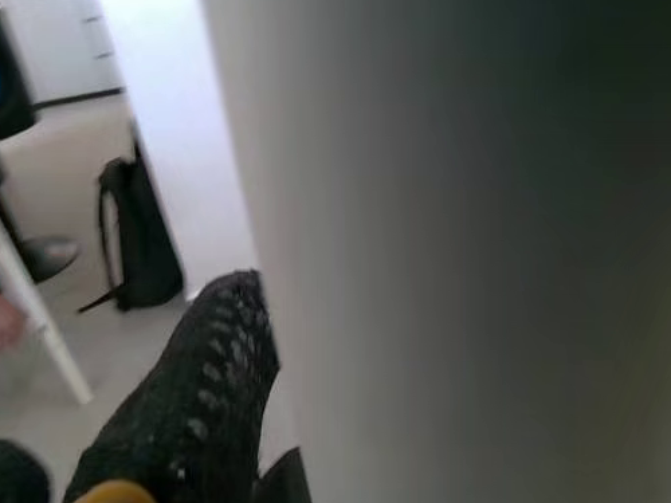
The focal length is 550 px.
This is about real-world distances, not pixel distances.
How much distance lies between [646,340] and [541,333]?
0.012 m

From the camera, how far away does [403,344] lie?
0.224ft

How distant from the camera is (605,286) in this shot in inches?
2.38

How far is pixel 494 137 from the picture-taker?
5.6 cm

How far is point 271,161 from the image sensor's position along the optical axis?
6.5 cm

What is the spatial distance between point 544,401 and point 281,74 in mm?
55

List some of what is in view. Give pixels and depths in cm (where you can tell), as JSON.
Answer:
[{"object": "leg", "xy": [520, 267], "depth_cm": 6.1}, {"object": "black bag", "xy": [136, 239]}]

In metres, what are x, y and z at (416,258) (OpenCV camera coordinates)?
(0.009, 0.001, 0.062)

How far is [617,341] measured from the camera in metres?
0.064

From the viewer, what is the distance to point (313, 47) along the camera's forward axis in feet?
0.198

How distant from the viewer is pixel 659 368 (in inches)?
2.55

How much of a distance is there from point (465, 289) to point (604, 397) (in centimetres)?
2.6

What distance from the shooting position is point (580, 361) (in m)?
0.067

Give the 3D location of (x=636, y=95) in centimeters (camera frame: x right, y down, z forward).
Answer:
(3.2, -1.7, 5.7)

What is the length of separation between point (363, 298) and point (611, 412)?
0.038m
